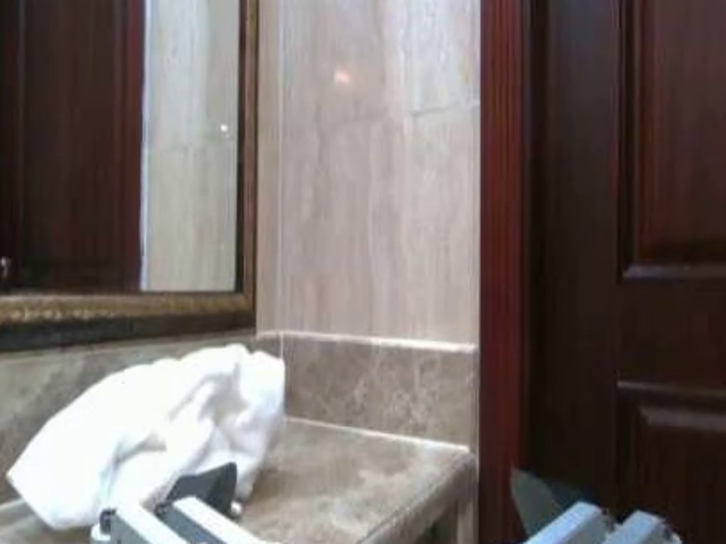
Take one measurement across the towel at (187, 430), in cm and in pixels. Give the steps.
True size ~ 26.9 cm
Endpoints: (19, 458), (282, 415)
Size in pixels = sqrt((282 - 19)**2 + (458 - 415)**2) = 266 px
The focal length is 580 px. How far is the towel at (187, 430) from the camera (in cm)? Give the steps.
Depth = focal length * true size / size in pixels = 580 * 26.9 / 266 = 58.7 cm
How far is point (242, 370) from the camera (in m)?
0.669
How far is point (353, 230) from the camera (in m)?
1.010
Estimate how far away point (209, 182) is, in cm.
115.8
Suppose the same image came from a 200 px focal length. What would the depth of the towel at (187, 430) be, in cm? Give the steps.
Depth = focal length * true size / size in pixels = 200 * 26.9 / 266 = 20.2 cm
